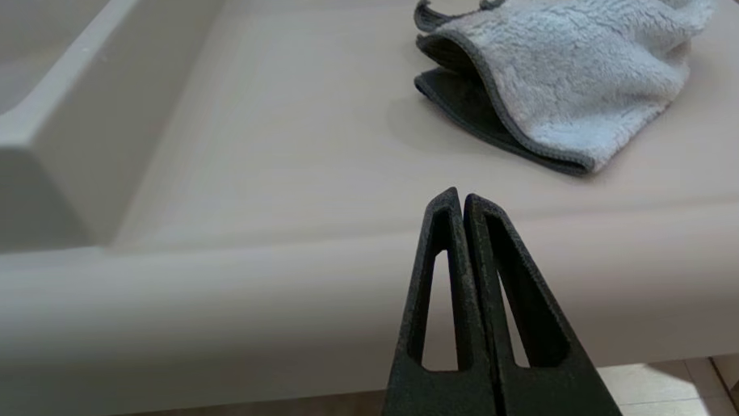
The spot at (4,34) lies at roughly 485 mm from the camera.
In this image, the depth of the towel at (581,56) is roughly 232 mm.
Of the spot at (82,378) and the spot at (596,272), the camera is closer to the spot at (596,272).
